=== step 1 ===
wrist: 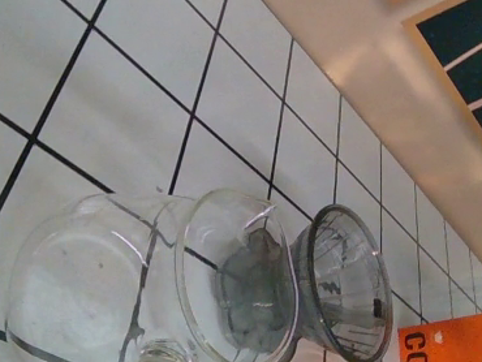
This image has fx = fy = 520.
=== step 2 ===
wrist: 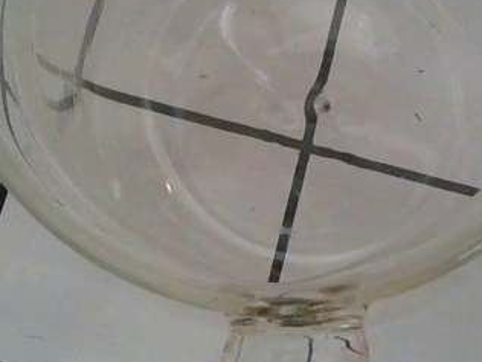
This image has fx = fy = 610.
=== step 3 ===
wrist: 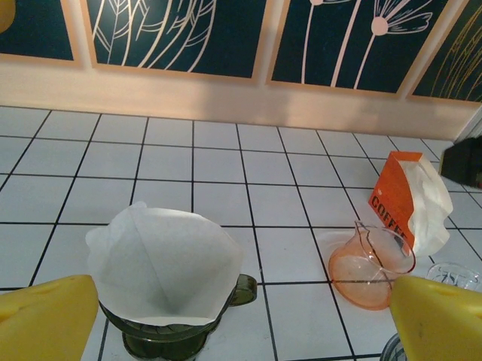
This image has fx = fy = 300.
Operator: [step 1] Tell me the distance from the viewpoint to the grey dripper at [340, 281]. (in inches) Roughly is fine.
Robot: 15 inches
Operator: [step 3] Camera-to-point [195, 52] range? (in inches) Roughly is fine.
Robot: 23 inches
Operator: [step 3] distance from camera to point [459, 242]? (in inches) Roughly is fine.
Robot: 21 inches
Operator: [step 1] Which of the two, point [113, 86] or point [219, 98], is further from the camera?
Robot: Point [219, 98]
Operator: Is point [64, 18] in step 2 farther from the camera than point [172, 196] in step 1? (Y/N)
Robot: N
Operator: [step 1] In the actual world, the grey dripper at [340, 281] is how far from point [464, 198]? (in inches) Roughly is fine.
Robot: 18 inches
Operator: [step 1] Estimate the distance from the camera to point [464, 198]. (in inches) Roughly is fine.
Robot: 30 inches
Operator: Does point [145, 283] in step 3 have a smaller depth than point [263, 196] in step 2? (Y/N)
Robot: N
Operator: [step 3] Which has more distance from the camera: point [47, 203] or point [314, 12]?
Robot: Point [314, 12]
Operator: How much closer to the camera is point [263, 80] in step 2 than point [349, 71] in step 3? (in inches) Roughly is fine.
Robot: 17 inches
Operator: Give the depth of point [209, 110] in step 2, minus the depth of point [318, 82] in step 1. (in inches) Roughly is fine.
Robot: -14 inches
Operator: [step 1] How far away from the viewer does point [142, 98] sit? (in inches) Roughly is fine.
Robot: 14 inches
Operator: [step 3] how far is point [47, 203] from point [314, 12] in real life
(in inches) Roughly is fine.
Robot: 22 inches
